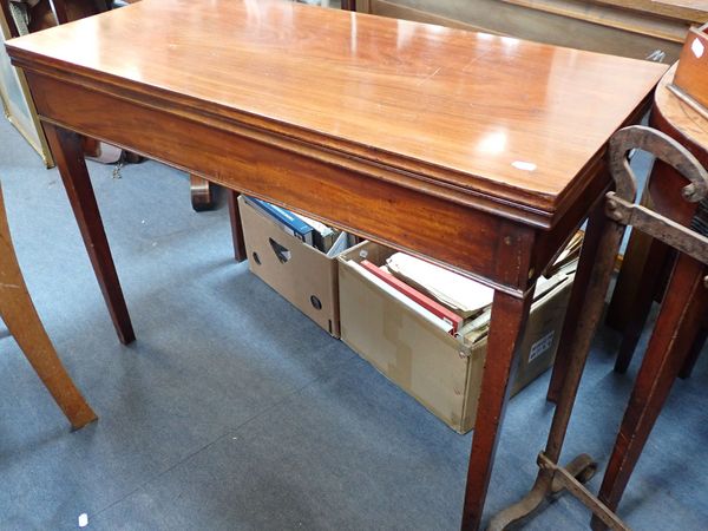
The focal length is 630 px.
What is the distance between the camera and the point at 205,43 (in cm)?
117

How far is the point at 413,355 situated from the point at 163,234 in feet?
3.50

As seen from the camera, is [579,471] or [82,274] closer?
[579,471]

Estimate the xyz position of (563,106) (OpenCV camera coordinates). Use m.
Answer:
(0.29, -0.22, 0.88)

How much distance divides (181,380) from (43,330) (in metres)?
0.35

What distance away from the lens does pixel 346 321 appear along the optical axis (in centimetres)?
157

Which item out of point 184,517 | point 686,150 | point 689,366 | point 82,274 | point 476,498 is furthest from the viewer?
point 82,274

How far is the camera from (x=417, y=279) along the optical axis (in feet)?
4.57

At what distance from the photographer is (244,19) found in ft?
4.25

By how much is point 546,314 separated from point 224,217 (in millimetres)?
1202

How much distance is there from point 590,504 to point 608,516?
35mm

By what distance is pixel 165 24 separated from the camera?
1.29m

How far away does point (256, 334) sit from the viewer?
1666mm

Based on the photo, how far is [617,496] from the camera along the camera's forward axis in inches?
44.8

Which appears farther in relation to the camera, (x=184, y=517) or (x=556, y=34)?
(x=556, y=34)

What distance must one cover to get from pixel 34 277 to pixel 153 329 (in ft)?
1.57

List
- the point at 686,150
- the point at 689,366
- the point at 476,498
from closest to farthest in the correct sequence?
the point at 686,150 → the point at 476,498 → the point at 689,366

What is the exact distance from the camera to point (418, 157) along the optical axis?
765 mm

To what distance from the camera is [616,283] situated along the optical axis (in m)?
1.54

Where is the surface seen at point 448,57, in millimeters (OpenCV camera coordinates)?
(161, -353, 1068)

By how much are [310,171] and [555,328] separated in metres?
0.80

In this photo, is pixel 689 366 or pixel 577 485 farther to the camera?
pixel 689 366

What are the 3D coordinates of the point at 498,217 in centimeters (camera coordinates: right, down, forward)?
(17, -6, 74)
